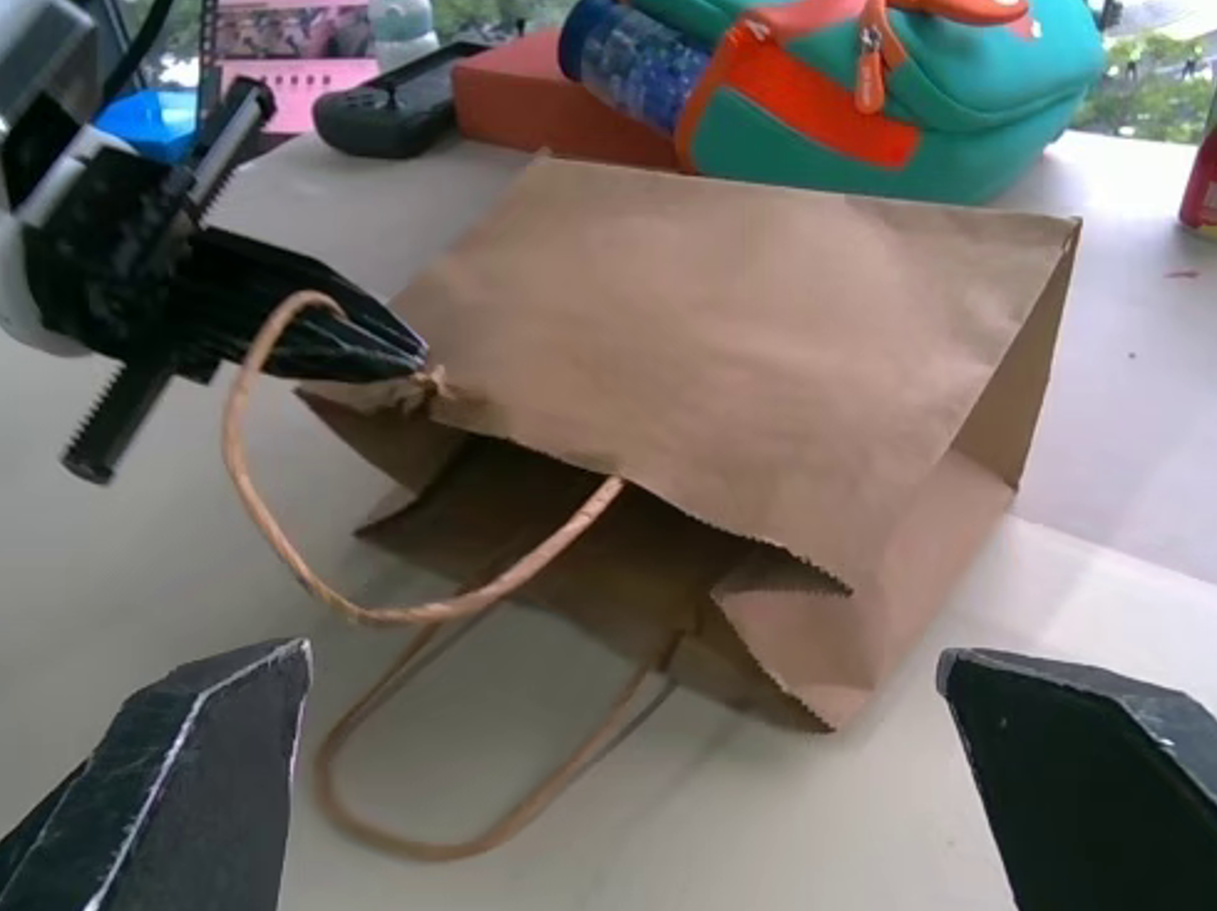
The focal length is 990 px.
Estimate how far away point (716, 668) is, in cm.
30.5
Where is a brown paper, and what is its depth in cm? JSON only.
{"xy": [805, 371], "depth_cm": 28.3}
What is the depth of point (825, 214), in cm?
32.3
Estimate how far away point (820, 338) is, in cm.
29.0
